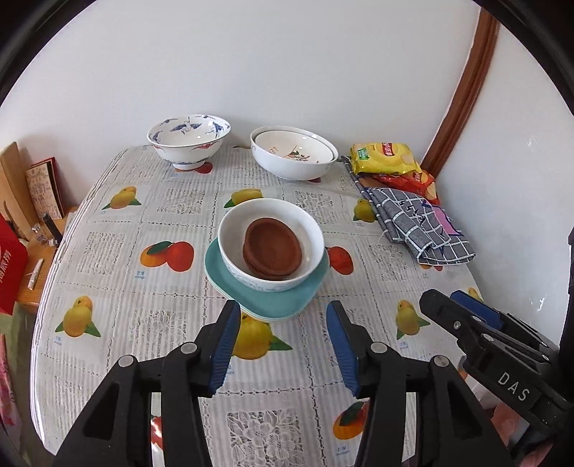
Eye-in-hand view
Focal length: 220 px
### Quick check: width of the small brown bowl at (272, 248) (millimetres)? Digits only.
71

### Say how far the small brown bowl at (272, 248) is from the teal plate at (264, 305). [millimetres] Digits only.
65

